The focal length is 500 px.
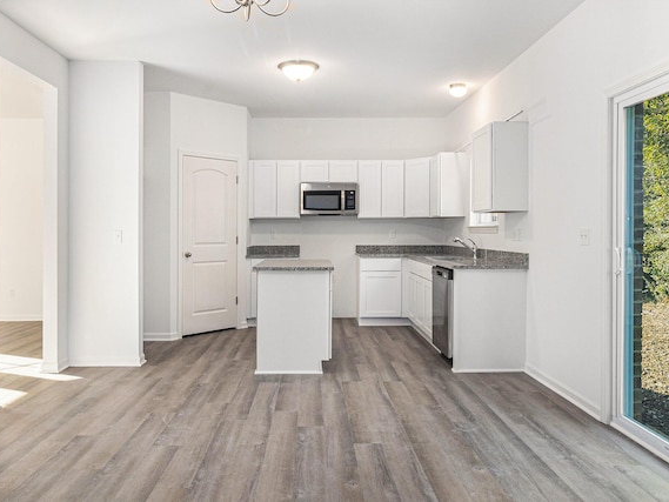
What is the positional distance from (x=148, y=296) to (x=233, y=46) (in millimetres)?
2824

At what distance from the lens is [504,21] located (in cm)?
364

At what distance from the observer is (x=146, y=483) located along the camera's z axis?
224cm

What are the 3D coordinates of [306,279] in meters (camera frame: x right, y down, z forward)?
(-0.24, 0.24, 4.12)

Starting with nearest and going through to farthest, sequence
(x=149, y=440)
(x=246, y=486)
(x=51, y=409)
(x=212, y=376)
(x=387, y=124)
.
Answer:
(x=246, y=486)
(x=149, y=440)
(x=51, y=409)
(x=212, y=376)
(x=387, y=124)

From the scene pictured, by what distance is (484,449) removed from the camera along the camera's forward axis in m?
2.65

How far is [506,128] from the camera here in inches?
167

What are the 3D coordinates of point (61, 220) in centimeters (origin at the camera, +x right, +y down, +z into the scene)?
(-233, -26, 417)

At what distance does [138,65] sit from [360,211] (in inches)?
124

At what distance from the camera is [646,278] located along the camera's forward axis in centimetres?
281

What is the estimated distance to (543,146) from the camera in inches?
156

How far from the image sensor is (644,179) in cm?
282

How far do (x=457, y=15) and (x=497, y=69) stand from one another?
1.42 metres

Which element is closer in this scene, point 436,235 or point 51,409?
point 51,409

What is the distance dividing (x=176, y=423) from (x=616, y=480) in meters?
2.35

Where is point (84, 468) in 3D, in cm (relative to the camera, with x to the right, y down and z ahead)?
(-122, 106, 238)

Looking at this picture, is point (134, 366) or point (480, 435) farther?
point (134, 366)

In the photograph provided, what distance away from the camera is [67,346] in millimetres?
4321

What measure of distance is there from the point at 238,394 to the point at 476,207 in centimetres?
269

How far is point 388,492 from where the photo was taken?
7.19ft

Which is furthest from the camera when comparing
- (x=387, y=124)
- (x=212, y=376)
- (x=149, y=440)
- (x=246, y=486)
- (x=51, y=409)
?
(x=387, y=124)

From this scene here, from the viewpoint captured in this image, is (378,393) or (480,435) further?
(378,393)

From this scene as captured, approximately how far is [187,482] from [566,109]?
340 centimetres
